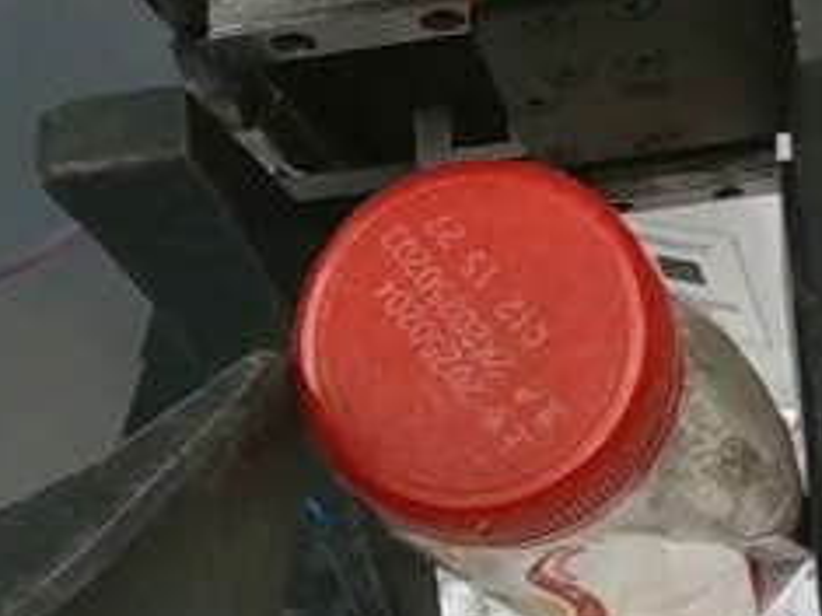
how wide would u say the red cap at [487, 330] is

1.5 inches

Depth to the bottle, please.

5.3 inches

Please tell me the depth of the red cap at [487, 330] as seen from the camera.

5.5 inches

